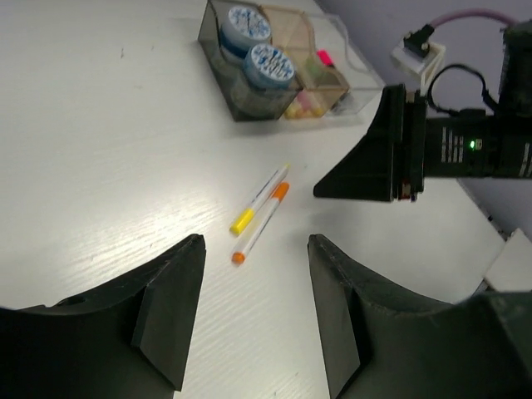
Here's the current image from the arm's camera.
[request] Compute the distance from the fingertips to the blue-white roll at (x=246, y=28).
[reply] 349 mm
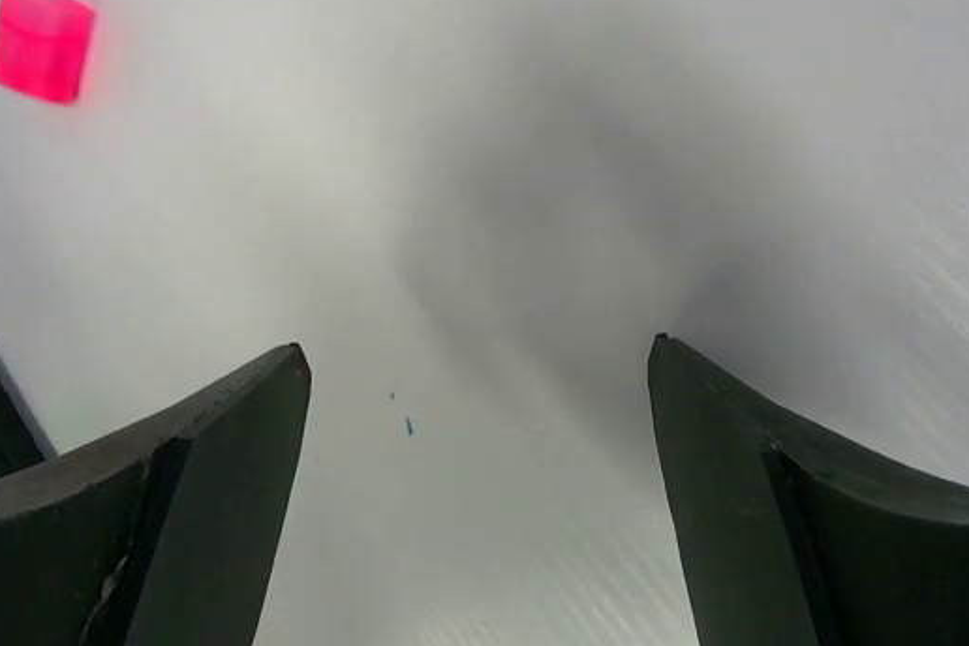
[request] Compute the distance from the fingertips to the pink cap at (x=42, y=32).
[reply] 171 mm
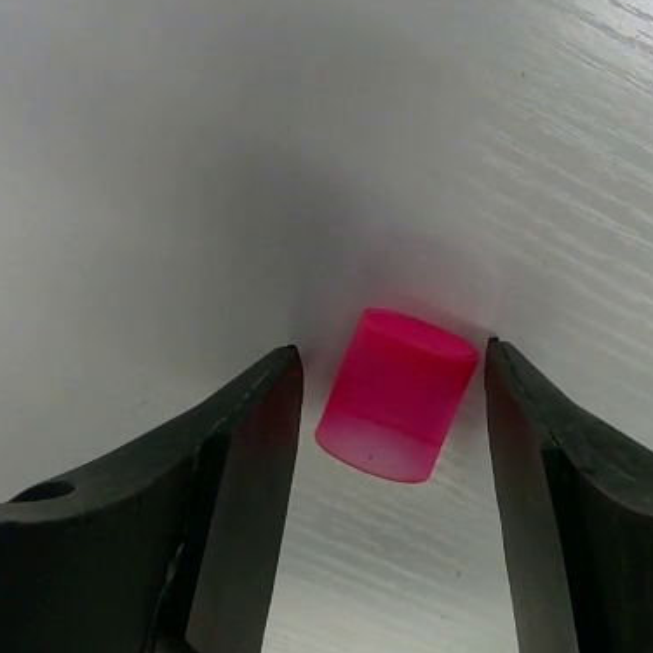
[request] Compute the distance from the fingertips to the pink cap at (x=406, y=370).
[reply] 10 mm
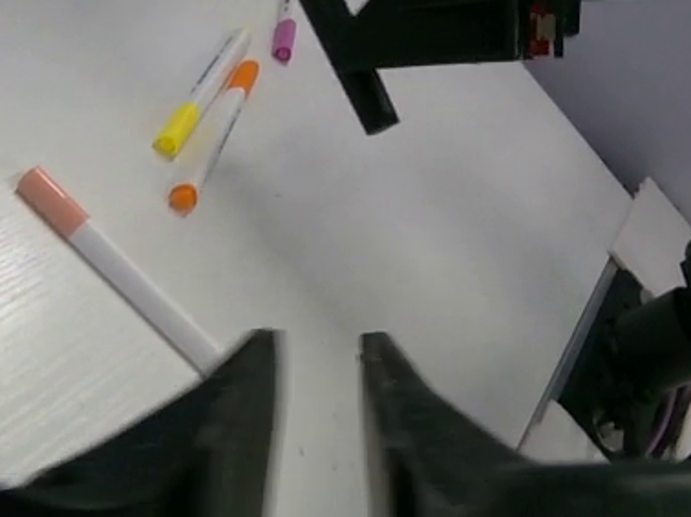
[request] Compute the distance from the fingertips to the purple-capped pen at (x=287, y=28).
[reply] 349 mm
